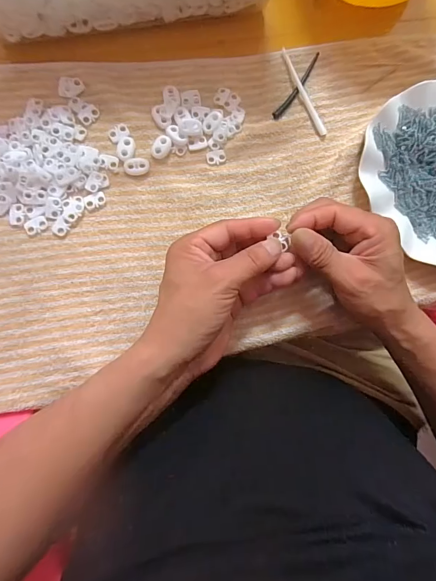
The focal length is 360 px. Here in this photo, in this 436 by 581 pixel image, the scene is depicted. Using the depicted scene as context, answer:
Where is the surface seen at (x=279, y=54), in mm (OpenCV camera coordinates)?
(62, -238, 333)

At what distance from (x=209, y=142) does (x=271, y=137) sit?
61mm

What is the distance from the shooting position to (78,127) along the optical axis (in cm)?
31.5

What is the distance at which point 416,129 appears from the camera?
333mm

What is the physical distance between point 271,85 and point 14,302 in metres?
0.308

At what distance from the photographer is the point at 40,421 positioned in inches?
10.58

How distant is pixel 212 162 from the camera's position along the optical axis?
0.330m

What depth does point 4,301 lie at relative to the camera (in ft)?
1.035

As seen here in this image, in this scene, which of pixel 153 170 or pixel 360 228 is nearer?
pixel 360 228

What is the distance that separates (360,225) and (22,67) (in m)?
0.330

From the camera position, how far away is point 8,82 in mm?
314

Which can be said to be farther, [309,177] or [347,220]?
[309,177]

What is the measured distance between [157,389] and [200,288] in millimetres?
78

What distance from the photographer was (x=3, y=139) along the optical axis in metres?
0.303

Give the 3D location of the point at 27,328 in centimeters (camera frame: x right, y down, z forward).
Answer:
(-15.7, 2.9, 31.6)

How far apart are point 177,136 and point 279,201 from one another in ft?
0.372

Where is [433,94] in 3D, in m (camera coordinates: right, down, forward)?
(0.218, -0.199, 0.331)

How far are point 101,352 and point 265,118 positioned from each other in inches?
10.35

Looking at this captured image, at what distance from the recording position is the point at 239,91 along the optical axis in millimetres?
331

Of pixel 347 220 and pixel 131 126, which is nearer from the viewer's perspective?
pixel 347 220

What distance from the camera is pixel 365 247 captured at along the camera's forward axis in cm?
27.2
